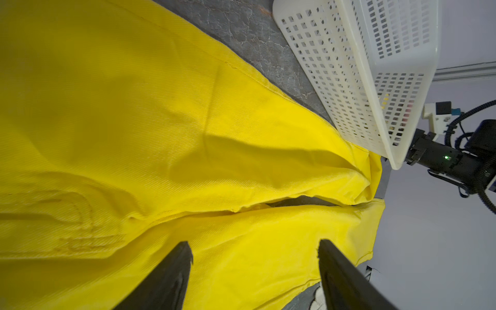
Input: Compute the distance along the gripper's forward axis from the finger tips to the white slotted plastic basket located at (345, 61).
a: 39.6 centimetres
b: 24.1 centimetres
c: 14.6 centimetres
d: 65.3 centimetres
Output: c
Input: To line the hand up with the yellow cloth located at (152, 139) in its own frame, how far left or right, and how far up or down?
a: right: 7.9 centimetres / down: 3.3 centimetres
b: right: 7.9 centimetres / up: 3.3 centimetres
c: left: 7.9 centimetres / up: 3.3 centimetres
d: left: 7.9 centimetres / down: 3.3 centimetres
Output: c
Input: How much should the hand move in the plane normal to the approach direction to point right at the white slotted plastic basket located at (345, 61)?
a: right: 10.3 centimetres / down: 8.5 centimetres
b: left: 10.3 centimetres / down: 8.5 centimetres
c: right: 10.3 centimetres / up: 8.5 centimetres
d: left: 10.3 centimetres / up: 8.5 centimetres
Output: c
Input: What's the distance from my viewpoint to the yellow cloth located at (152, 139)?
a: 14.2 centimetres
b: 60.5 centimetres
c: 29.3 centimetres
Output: a
